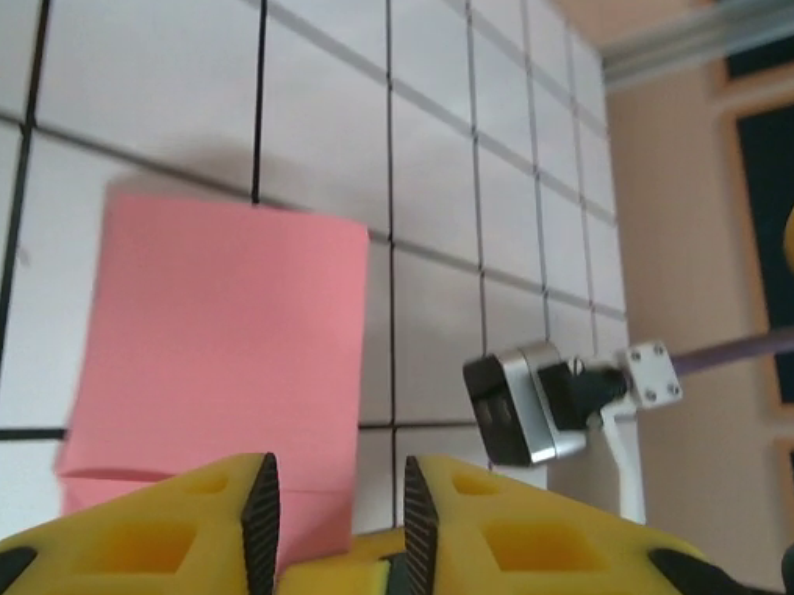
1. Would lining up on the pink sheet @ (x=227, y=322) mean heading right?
no
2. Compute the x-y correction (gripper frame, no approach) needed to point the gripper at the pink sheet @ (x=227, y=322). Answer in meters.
left by 0.041 meters; down by 0.049 meters
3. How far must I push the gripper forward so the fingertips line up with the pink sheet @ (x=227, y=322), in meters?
roughly 0.122 meters
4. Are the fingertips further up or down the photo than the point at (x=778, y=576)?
up
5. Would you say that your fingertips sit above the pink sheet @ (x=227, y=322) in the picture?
no
